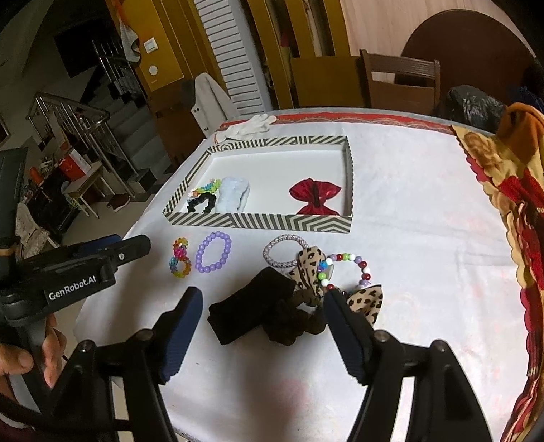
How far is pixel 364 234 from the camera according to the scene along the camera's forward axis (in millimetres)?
295

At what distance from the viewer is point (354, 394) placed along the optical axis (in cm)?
16.4

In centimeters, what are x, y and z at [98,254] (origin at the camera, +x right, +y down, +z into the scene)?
(-11.3, 2.0, 10.9)

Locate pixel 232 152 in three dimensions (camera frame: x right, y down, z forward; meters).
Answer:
(-0.095, -0.167, 0.510)

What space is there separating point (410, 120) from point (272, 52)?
78.3 centimetres

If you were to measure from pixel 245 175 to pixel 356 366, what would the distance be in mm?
418

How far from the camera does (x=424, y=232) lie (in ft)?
0.89

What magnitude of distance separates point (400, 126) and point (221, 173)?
0.48 metres

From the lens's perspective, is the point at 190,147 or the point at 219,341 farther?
the point at 190,147

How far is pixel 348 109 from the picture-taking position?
59.6 cm

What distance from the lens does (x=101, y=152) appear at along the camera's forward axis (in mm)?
1637

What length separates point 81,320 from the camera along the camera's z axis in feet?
0.94

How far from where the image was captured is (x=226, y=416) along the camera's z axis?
16.9cm

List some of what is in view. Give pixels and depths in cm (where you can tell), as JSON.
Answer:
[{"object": "striped tray", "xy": [260, 220], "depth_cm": 32.3}, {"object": "multicolour bead bracelet", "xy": [180, 259]}, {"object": "leopard bow", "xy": [310, 272], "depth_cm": 24.9}, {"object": "black band", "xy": [253, 307]}, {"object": "purple bead bracelet", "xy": [213, 251]}, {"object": "mixed bead bracelet", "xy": [346, 272]}]

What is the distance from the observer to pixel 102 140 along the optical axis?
5.719 ft

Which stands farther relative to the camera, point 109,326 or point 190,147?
point 190,147

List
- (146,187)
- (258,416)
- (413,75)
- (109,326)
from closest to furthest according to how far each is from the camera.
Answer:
1. (258,416)
2. (109,326)
3. (413,75)
4. (146,187)

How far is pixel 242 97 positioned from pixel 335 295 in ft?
4.20
